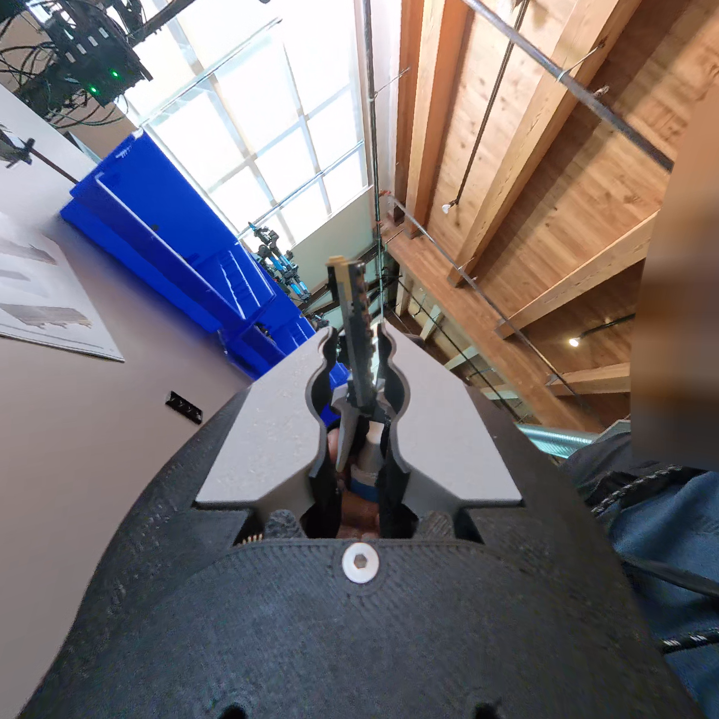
<question>does the grey table @ <78, 408> sit further than 7 cm away from the lens</question>
<answer>yes</answer>
<question>does the instruction sheet @ <39, 303> sit further than 30 cm away from the lens</question>
<answer>no</answer>
<question>does the lego assembly @ <352, 311> sit further than 20 cm away from the lens</question>
<answer>no</answer>
<question>does the small black plate @ <184, 407> sit further than 31 cm away from the lens</question>
<answer>no</answer>
